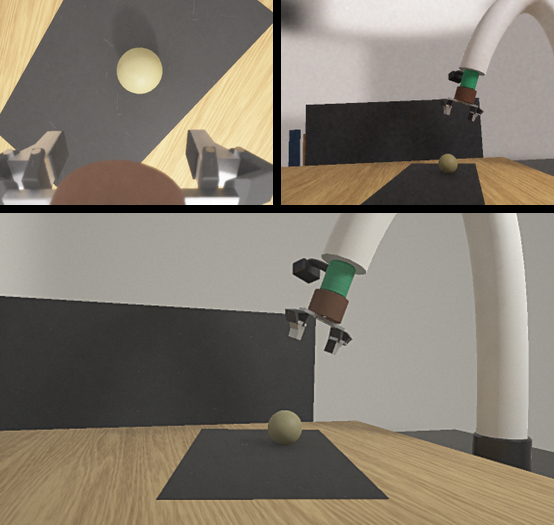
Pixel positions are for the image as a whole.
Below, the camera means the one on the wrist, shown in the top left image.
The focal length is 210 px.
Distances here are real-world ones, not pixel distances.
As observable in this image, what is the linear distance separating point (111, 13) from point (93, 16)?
0.089 feet

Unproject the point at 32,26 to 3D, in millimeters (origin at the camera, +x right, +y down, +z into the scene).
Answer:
(-158, -115, 319)

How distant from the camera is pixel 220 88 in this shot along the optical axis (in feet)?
0.891

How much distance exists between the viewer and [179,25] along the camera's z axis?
26.7 centimetres

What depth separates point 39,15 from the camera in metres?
0.312

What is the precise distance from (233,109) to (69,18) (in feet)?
0.849

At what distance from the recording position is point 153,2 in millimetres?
269

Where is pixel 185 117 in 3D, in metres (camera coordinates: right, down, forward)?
(0.067, 0.020, 0.291)

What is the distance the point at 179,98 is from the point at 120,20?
132 millimetres

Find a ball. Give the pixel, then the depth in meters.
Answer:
(139, 70), 0.235 meters

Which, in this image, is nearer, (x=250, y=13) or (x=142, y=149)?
(x=250, y=13)

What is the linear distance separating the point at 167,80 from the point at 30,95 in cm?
22.5

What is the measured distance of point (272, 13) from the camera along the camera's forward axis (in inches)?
9.47

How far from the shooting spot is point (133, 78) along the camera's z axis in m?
0.239

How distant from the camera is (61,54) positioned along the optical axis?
31.6 centimetres

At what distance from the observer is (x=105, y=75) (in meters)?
0.306

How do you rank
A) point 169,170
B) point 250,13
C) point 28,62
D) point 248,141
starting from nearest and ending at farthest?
point 250,13, point 248,141, point 169,170, point 28,62

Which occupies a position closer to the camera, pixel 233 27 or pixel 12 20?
pixel 233 27
